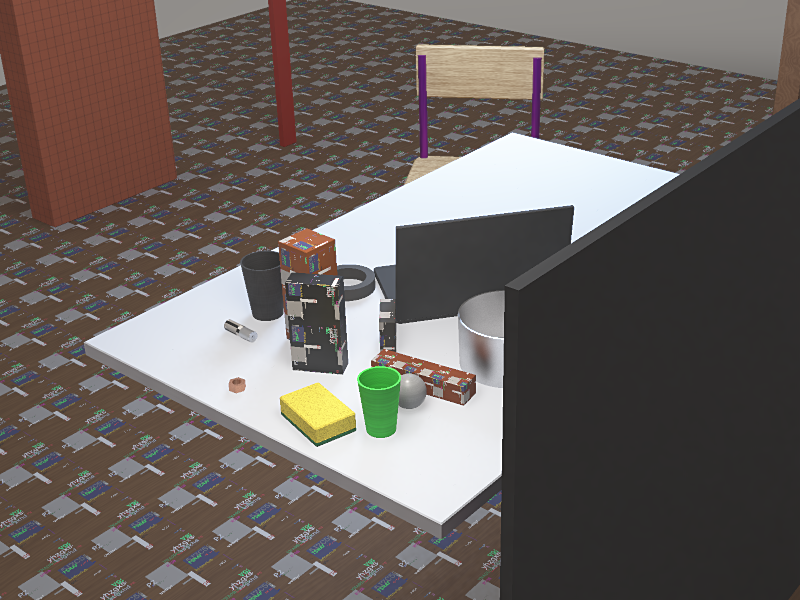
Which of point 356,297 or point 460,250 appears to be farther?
point 356,297

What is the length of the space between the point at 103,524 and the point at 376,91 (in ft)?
11.686

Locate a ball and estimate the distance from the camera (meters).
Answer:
(411, 391), 1.830 meters

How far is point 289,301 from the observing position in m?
1.914

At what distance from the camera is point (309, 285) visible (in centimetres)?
189.1

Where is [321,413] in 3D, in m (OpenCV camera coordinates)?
(-0.122, 0.176, 1.799)

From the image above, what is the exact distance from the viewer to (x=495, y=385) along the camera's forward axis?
191.2cm

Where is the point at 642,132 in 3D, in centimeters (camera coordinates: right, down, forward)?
(114.0, -78.7, 544.2)

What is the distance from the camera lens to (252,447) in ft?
10.838

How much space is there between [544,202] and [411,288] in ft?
2.031

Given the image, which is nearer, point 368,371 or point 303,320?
point 368,371

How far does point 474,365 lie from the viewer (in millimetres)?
1918

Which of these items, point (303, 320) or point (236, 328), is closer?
point (303, 320)

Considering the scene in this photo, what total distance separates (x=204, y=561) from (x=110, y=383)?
94.0cm

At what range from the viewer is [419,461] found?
1.740 meters

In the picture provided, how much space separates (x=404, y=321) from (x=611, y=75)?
4.437m

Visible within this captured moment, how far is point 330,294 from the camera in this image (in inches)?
74.43

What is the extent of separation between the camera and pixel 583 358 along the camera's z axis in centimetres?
151.3

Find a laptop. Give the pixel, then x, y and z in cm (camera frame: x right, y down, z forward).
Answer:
(467, 258), at (12.0, -7.4, 205.6)
